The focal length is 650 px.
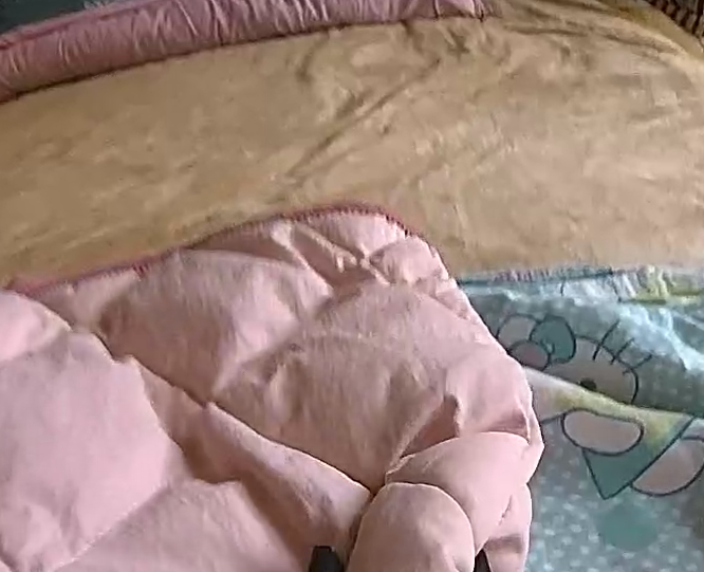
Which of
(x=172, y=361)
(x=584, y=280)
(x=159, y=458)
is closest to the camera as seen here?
(x=159, y=458)

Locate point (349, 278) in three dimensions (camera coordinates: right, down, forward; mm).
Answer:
(-1, -2, 178)

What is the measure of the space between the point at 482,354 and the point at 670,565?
98 mm

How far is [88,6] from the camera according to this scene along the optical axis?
2.914 feet

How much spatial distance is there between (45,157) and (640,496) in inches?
23.81

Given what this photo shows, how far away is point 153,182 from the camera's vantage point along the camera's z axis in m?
0.48

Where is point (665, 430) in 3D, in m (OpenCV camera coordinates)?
(0.109, 0.047, 0.203)

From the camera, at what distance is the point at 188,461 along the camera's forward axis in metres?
0.14

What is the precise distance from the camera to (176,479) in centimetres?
13.1

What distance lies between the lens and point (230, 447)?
133 mm

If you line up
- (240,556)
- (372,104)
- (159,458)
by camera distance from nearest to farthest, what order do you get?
(240,556) → (159,458) → (372,104)

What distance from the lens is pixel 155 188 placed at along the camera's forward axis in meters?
0.47

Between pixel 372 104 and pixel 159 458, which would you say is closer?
pixel 159 458

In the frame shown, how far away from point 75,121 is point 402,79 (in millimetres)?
367

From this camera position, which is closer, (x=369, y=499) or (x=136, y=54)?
(x=369, y=499)

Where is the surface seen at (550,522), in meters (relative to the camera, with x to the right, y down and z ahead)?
(0.064, 0.076, 0.193)

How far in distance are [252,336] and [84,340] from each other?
0.05 m

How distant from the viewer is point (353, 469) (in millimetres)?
129

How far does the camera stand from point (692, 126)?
0.49 m

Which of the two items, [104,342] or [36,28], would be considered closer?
[104,342]

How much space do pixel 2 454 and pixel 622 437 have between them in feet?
0.62

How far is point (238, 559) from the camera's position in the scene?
113 mm

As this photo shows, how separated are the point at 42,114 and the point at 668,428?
2.601 ft
